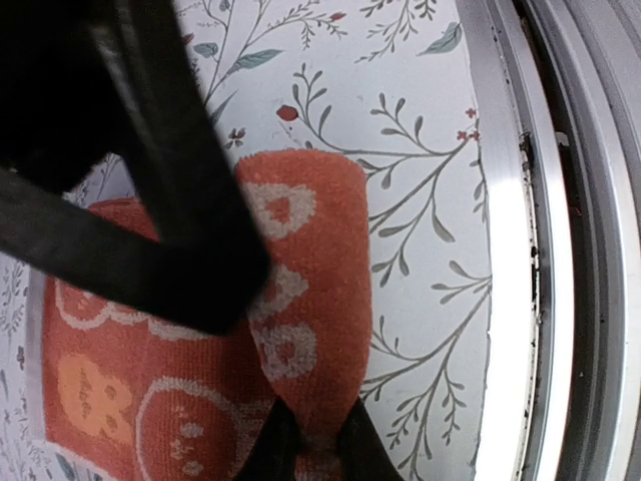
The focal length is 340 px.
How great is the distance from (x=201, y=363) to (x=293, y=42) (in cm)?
14.5

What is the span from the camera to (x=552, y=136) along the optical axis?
11.5cm

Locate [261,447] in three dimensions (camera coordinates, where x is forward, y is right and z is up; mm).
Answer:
(65, -12, -47)

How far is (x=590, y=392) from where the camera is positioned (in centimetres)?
8.8

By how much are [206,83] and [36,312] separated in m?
0.183

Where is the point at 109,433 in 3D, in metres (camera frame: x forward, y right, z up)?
(0.113, -0.091, -0.087)

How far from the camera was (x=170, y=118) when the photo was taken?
0.045 metres

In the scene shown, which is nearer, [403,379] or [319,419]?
[319,419]

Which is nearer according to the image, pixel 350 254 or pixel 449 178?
pixel 350 254

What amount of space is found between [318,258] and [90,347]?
119 millimetres

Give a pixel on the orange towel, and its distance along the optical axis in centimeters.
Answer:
(310, 301), 7.9 centimeters

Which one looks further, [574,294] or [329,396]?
[574,294]

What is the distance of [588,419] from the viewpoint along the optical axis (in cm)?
8.5

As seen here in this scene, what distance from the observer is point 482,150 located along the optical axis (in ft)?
0.352

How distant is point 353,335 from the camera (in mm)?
82

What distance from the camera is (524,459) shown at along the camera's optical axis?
91 millimetres

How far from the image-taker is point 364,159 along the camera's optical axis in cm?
12.1

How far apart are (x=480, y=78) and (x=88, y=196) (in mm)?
212
